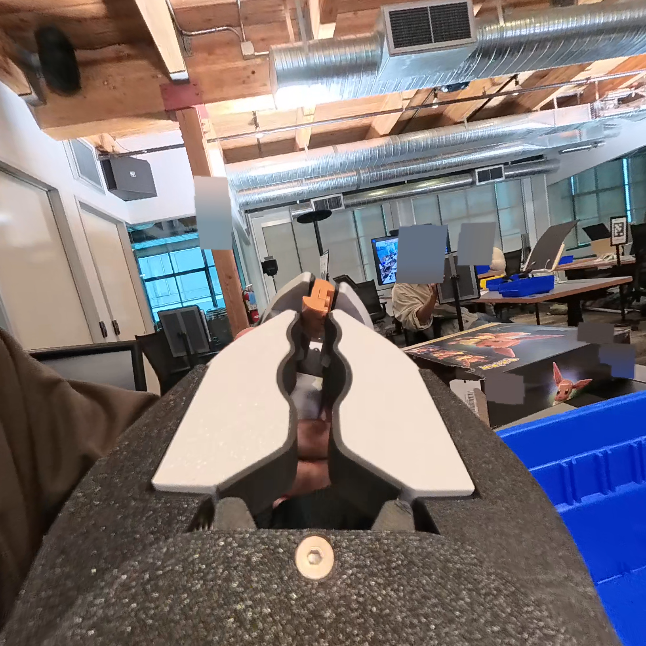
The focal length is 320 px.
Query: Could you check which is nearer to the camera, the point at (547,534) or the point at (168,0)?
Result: point at (547,534)
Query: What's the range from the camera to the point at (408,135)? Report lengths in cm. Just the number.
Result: 485
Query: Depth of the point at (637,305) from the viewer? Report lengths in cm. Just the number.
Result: 386
